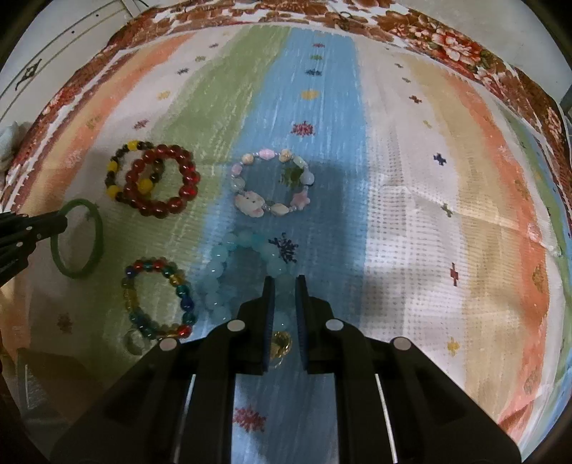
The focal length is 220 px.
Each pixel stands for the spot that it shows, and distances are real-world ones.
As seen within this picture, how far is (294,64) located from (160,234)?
0.270 metres

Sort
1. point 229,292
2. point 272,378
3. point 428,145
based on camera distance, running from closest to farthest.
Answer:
point 272,378 < point 229,292 < point 428,145

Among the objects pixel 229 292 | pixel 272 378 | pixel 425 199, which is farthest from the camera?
pixel 425 199

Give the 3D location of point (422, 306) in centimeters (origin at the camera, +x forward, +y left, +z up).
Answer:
(12.7, -9.6, -5.4)

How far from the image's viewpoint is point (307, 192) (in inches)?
6.35

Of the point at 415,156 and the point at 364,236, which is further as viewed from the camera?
the point at 415,156

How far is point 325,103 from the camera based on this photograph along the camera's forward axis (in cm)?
20.2

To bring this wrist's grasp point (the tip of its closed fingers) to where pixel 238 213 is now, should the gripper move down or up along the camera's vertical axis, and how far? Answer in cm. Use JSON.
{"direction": "up", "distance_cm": 4.9}

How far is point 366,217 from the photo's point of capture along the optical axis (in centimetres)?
15.3

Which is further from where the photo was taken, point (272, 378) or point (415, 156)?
point (415, 156)

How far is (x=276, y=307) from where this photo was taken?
0.428ft

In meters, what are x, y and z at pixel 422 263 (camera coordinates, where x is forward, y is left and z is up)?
(0.140, -0.101, -0.024)

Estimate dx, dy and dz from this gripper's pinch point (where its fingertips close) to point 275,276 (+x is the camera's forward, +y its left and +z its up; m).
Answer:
(0.009, 0.008, 0.007)

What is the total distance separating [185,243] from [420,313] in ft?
0.577

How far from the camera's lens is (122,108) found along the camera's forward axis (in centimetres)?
21.5

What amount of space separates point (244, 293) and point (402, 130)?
21.5 centimetres

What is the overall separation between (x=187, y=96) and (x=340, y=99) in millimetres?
181

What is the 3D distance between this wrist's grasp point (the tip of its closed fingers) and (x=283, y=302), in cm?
0.9

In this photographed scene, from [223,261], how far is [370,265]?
0.099 meters

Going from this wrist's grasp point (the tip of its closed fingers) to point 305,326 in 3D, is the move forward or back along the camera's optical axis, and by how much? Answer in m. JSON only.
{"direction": "back", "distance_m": 0.050}

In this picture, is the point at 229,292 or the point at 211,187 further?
the point at 211,187

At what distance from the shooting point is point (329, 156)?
17.4cm

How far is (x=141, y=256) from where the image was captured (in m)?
0.142

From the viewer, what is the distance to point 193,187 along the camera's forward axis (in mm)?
162

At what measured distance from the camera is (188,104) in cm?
20.6

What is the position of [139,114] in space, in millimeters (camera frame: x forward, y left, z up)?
(205, 189, 151)

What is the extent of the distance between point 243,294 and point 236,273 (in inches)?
0.58
